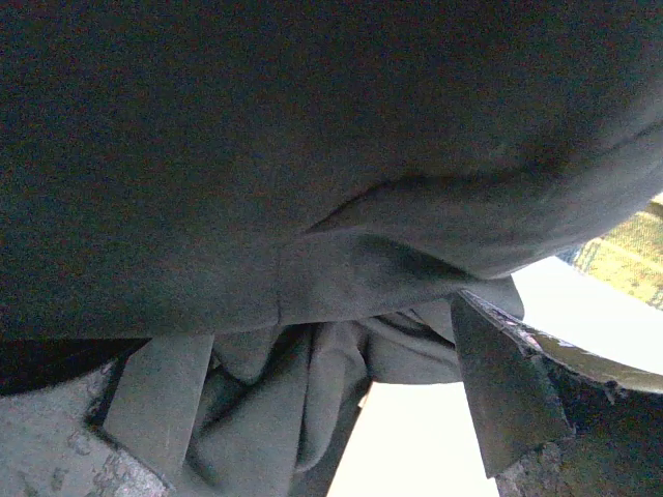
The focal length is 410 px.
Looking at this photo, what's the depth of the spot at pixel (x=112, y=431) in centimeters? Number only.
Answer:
7.9
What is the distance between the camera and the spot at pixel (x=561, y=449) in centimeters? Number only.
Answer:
7.5
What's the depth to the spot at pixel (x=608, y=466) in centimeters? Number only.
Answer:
6.4
